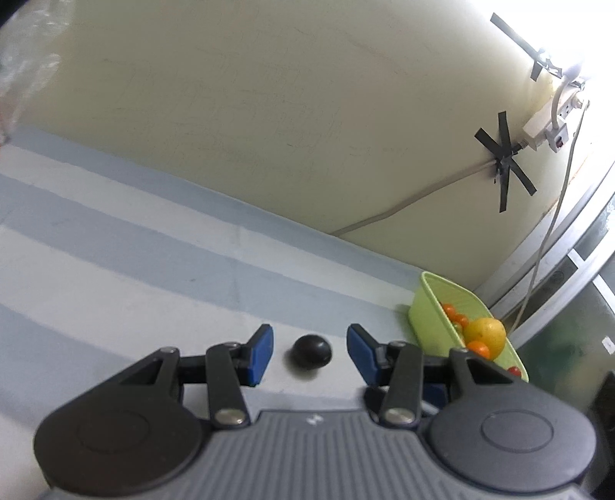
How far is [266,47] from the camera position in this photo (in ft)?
0.773

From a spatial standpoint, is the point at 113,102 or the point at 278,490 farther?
the point at 113,102

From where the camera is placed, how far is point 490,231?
1.642 feet

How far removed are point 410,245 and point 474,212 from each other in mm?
140

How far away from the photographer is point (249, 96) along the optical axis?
0.890ft

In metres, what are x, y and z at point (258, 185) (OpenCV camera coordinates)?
(-0.071, -0.100, 0.350)

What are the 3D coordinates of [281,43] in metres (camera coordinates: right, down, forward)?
(-0.035, -0.233, 0.236)

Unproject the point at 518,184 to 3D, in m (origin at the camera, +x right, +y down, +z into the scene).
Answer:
(0.387, -0.152, 0.428)

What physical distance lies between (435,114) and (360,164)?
128 millimetres

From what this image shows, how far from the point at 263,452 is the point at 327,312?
0.220m

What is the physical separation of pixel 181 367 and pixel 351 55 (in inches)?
12.96

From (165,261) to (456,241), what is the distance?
48.9cm

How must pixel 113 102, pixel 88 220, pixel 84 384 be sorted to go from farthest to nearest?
1. pixel 113 102
2. pixel 88 220
3. pixel 84 384

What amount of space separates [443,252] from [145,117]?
0.528m

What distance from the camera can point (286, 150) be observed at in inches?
12.84

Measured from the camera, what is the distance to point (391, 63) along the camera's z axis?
267 millimetres

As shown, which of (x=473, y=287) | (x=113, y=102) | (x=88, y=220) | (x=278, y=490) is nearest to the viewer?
(x=278, y=490)

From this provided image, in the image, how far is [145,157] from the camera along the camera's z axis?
0.933 feet

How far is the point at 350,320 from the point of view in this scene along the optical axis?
10.91 inches

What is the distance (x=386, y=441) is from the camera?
5.2 cm

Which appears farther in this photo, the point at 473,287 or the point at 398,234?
the point at 473,287

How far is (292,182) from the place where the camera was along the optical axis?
14.10 inches
